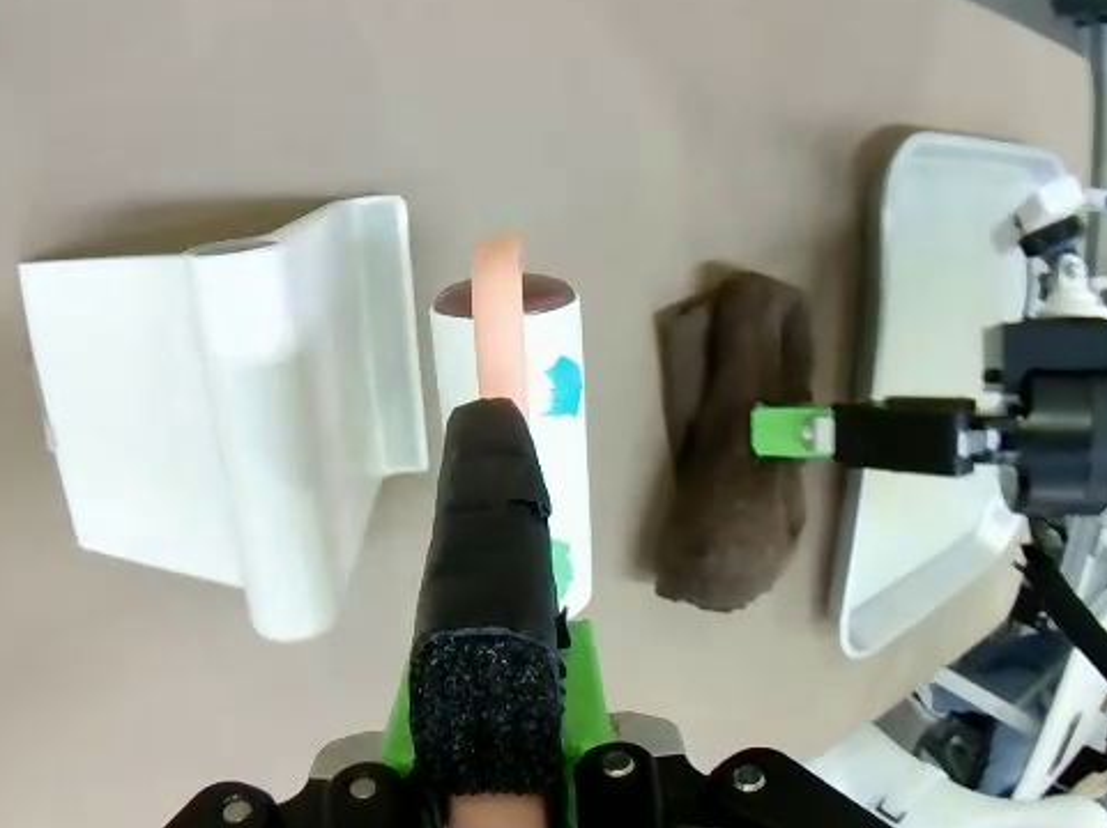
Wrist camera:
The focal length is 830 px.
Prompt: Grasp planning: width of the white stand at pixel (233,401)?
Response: About 13.5 centimeters

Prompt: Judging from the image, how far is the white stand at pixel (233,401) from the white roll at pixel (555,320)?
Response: About 8.5 centimeters

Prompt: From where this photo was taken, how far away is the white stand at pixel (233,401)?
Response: About 20.3 centimeters

